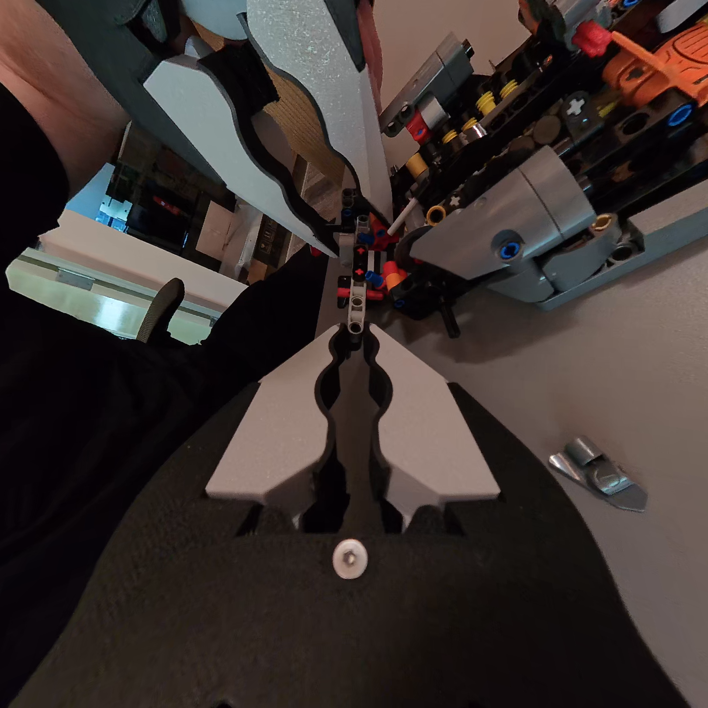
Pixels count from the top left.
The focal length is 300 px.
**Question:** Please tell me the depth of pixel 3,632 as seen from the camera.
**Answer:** 17.4 cm.

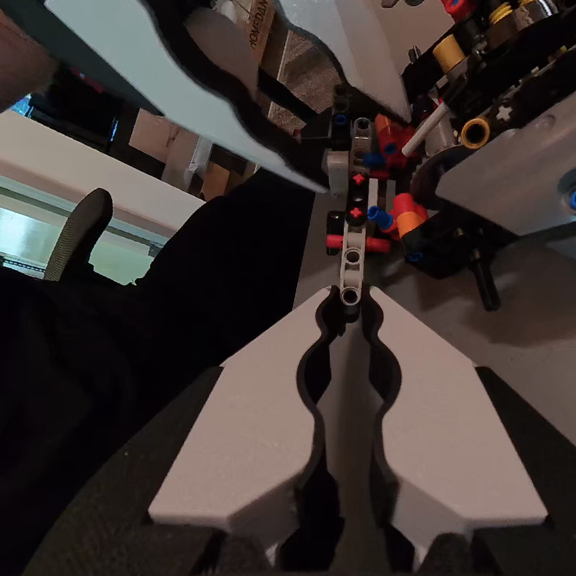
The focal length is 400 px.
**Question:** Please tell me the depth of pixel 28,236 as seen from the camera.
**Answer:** 168.6 cm.

